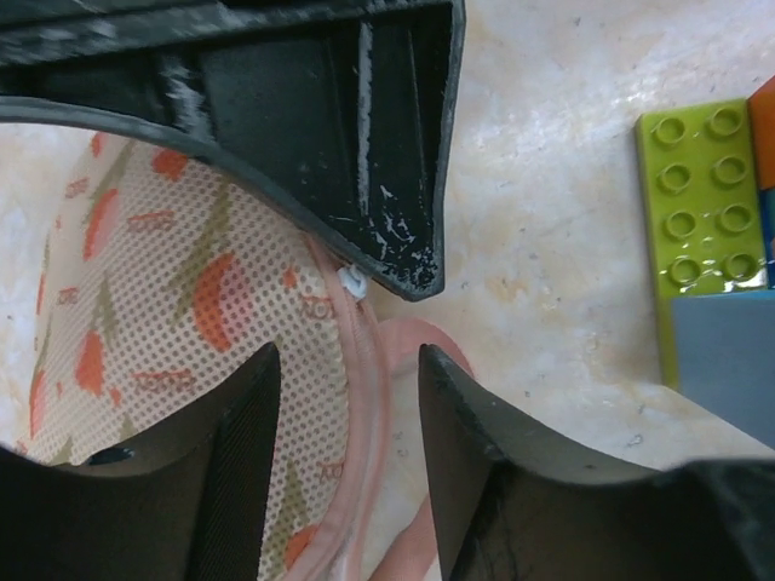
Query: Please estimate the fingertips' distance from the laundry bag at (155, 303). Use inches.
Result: I estimate 2.7 inches.
